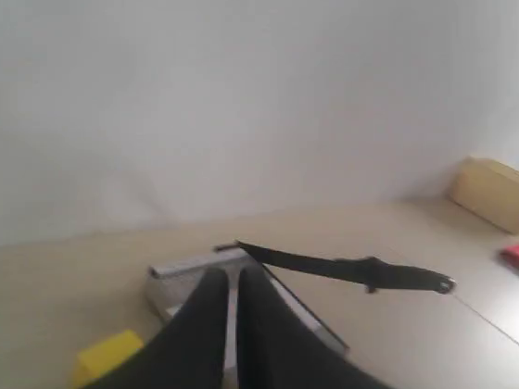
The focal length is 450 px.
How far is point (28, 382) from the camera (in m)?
0.471
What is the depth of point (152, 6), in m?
0.589
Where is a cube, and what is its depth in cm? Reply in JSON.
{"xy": [106, 355], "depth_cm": 45.5}
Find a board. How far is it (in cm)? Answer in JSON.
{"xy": [181, 269], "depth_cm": 63.2}
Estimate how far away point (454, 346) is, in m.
0.731
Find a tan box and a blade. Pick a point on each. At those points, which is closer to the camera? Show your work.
Tan box: at (498, 192), depth ≈ 125.3 cm
Blade: at (333, 265), depth ≈ 60.6 cm
Compare the depths: 60.6 < 125.3
Closer to the camera: blade
